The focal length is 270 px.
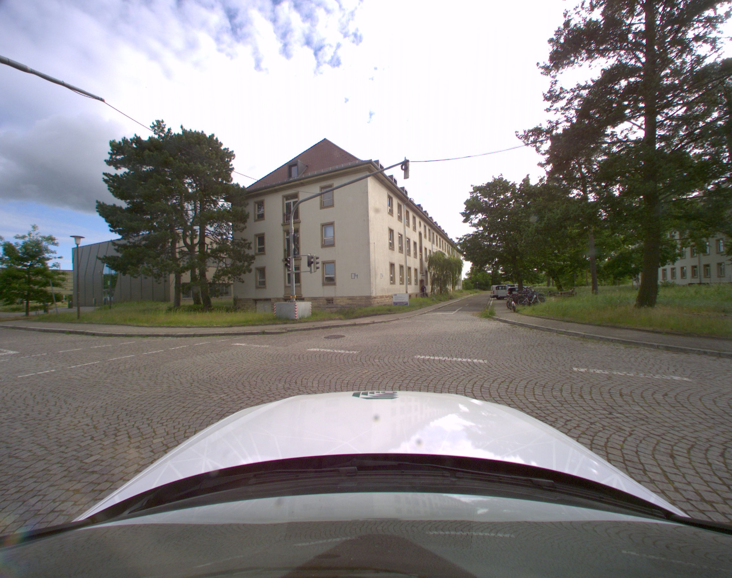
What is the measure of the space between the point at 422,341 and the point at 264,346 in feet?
15.7

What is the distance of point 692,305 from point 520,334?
9.84m

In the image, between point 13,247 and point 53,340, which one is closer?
point 53,340

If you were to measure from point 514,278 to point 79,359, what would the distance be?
30509 mm

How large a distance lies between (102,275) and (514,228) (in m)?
57.8

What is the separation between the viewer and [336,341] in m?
8.54

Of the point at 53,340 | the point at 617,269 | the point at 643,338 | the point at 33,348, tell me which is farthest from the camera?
the point at 617,269

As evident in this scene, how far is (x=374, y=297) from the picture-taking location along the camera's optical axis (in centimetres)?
2353

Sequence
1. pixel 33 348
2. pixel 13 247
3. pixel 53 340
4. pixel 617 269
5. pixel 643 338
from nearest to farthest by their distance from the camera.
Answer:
pixel 643 338 < pixel 33 348 < pixel 53 340 < pixel 13 247 < pixel 617 269

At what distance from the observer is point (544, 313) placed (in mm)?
12943

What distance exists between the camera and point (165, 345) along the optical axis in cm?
918

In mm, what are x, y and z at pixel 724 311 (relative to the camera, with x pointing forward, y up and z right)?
(11103, -976, 14316)

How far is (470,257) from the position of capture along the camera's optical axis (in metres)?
26.9

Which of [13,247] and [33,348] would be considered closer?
[33,348]

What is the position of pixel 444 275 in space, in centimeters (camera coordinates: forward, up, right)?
(3919, 162, 1052)

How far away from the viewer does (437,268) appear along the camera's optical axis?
3958 cm

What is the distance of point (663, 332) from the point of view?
800 cm

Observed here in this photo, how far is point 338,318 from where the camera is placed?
15.0 m

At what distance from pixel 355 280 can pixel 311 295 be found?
15.8 feet

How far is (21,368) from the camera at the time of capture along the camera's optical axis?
21.1 feet

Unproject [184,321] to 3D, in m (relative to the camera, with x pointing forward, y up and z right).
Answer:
(13.97, -1.72, -9.54)

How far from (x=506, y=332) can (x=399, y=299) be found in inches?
508

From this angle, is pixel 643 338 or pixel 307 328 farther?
pixel 307 328
